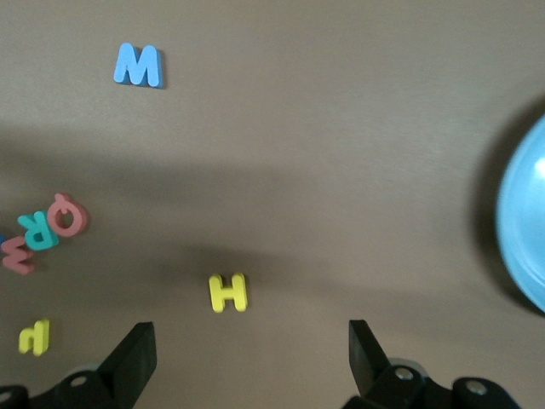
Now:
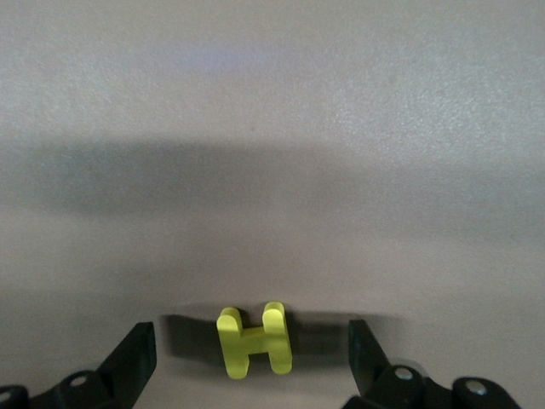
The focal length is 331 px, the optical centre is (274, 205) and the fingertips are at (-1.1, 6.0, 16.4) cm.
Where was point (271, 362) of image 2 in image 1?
[235, 304]
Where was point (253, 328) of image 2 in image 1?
[228, 286]
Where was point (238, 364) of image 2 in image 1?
[219, 302]
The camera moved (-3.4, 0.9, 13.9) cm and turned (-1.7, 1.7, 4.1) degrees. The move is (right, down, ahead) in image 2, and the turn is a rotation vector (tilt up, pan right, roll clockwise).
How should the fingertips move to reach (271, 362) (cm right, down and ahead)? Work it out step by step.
In image 1: (235, 304)
Lens distortion: small
Corrected for the turn = (235, 304) rotated by (1.7, -1.7, -4.1) degrees = (232, 297)
Disparity in y = 297 - 362 = -65 px
Pixels from centre = 297 - 205 = 92 px
Depth = (focal length × move down - pixels from centre × move ahead) / disparity = (331 × 0.9 - 92 × 13.9) / (-65) = (297.9 - 1278.8) / (-65) = -980.9 / (-65) = 15.1 cm
Right of the camera = (x - centre x) × depth / focal length = (271 - 274) × 15.1 / 331 = -0.1 cm
Down from the camera = (y - centre y) × depth / focal length = (362 - 205) × 15.1 / 331 = 7.2 cm
From the fingertips = (right, down, depth) - fingertips = (-0.1, 7.2, 15.1) - (-1.1, 6.0, 16.4) = (1.0, 1.2, -1.3) cm
If I closed now, would that point be between the fingertips? maybe
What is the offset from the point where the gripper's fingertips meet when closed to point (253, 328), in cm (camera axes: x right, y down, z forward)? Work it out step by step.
In image 1: (228, 286)
Lens distortion: small
Corrected for the turn = (228, 286) rotated by (1.7, -1.7, -4.1) degrees = (224, 279)
Disparity in y = 279 - 328 = -49 px
Pixels from centre = 279 - 205 = 74 px
Depth = (focal length × move down - pixels from centre × move ahead) / disparity = (331 × 0.9 - 74 × 13.9) / (-49) = (297.9 - 1028.6) / (-49) = -730.7 / (-49) = 14.9 cm
Right of the camera = (x - centre x) × depth / focal length = (253 - 274) × 14.9 / 331 = -0.9 cm
Down from the camera = (y - centre y) × depth / focal length = (328 - 205) × 14.9 / 331 = 5.5 cm
From the fingertips = (right, down, depth) - fingertips = (-0.9, 5.5, 14.9) - (-1.1, 6.0, 16.4) = (0.2, -0.5, -1.5) cm
If I closed now, would that point be between the fingertips? yes
